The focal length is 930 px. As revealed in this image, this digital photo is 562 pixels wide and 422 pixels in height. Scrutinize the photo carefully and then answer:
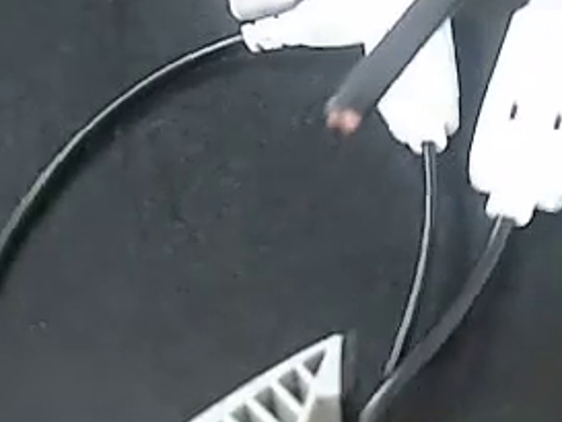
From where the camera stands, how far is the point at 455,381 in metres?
0.240

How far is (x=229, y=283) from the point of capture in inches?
10.33

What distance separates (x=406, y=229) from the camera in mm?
257

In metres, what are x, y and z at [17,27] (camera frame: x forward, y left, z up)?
(0.308, 0.082, 0.057)

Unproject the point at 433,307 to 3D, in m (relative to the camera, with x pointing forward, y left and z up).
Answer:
(0.248, -0.041, -0.026)

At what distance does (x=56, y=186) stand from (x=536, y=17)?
0.478 feet

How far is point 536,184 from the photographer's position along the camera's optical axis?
0.239 m

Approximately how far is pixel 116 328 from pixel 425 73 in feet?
0.359

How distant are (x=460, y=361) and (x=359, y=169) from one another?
0.062 m

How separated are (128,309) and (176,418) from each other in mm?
34

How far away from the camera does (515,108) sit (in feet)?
0.791

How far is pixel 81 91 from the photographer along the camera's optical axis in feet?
0.966

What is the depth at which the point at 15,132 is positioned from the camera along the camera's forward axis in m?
0.294

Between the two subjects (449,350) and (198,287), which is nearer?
(449,350)

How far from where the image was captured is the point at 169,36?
0.967ft

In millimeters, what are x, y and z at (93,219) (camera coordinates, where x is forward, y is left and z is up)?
(278, 53, -2)

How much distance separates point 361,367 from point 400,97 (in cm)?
7.3

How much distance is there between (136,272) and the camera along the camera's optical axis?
270 mm

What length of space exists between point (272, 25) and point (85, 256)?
3.34 inches
